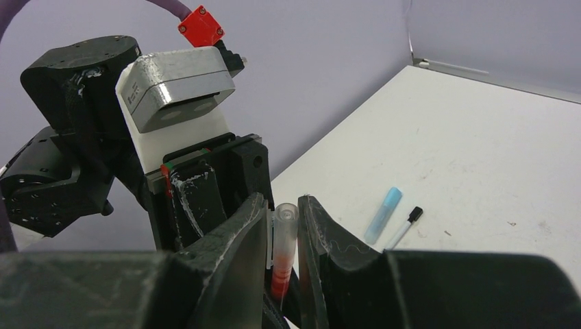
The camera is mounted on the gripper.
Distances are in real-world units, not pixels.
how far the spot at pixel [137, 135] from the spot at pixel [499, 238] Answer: Roughly 51.6 centimetres
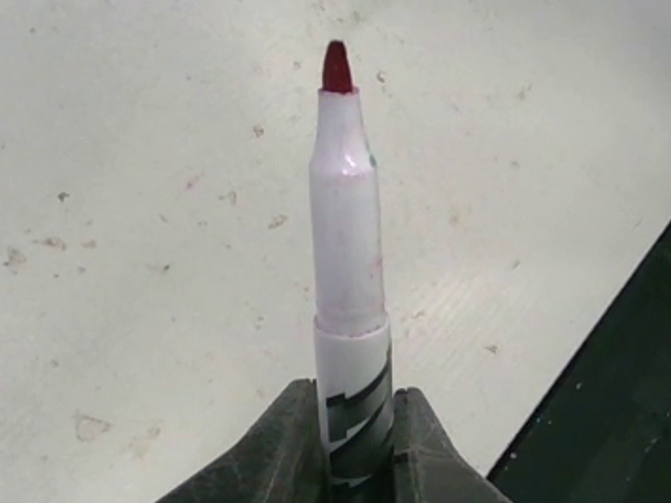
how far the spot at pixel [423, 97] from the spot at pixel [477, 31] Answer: Roughly 6.2 centimetres
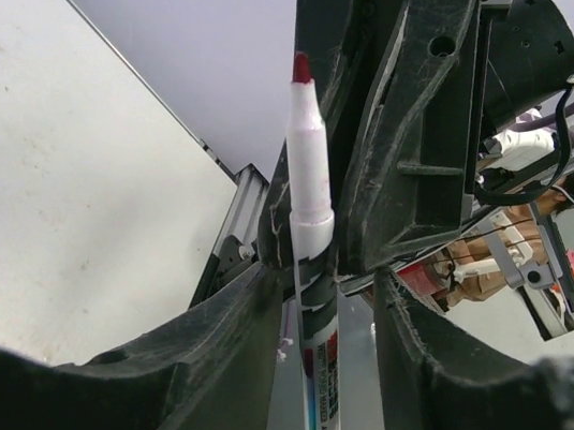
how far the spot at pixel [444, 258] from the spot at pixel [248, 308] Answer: Roughly 99.8 centimetres
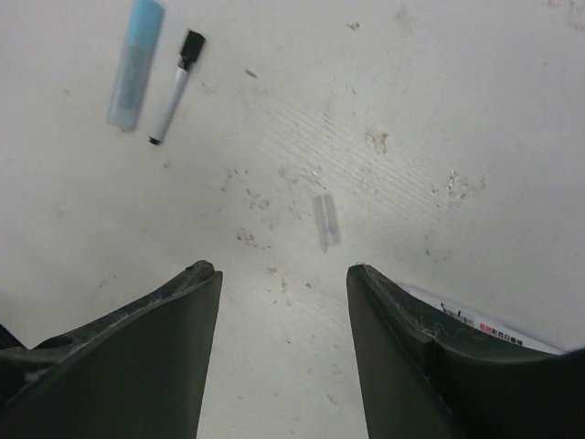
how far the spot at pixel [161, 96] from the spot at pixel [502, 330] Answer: Roughly 34.2 centimetres
